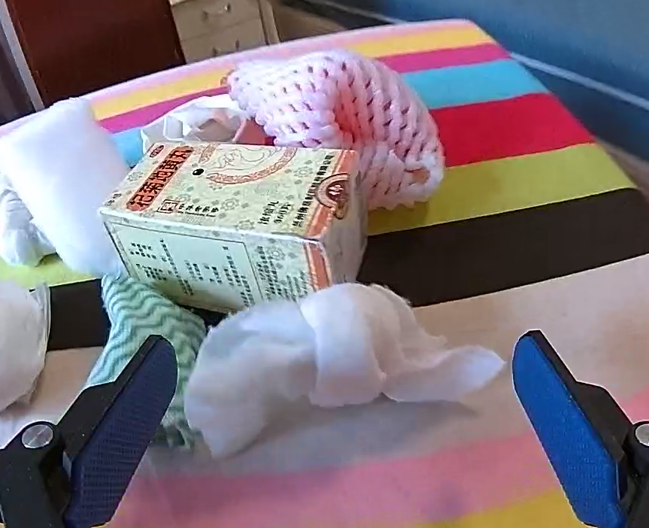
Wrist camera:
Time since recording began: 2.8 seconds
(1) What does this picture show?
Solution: A gripper with blue pads reaches over a striped, colourful surface holding a printed box, a pink foam net and several crumpled white wads.
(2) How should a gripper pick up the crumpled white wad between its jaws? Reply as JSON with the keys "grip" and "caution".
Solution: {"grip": "close the jaws gently around the middle of the wad", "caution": "it looks soft and thin, so avoid pulling hard or it may tear"}
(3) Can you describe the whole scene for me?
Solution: A colourful striped surface is cluttered with a printed box, a pink foam net, crumpled white pieces and a green and white zigzag-patterned item. Two blue-padded gripper jaws come in from the bottom corners. Behind the surface there are what look like drawers, a dark reddish-brown panel and a blue area.
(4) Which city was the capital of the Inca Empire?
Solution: The capital of the Inca Empire was Cusco.
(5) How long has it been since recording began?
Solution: It has been 2.8 seconds since recording began.
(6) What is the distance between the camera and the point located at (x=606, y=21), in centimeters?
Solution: 71.7
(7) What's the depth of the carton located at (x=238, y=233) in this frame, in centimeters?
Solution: 15.5
